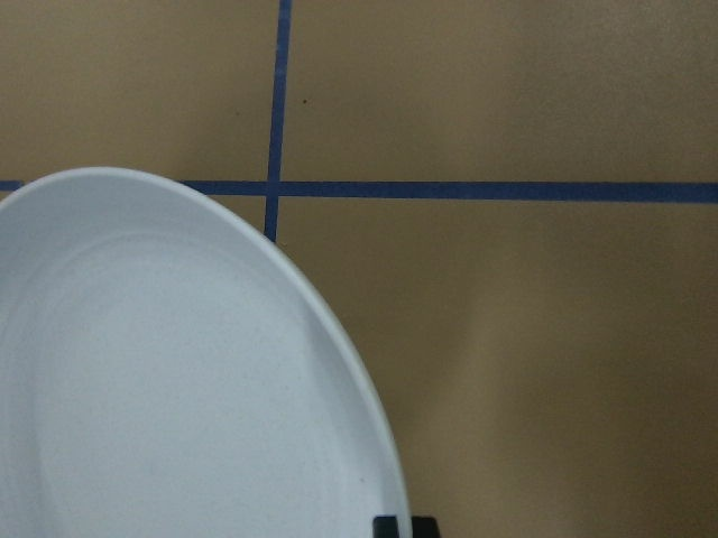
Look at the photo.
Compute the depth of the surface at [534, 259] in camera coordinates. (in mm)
282

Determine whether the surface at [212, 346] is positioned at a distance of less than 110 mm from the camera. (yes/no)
no

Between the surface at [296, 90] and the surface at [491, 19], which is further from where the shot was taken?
surface at [296, 90]

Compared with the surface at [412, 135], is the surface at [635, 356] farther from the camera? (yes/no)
no

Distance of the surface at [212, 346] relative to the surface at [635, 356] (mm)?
207

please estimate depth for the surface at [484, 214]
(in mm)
294

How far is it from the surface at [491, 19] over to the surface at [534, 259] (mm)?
138

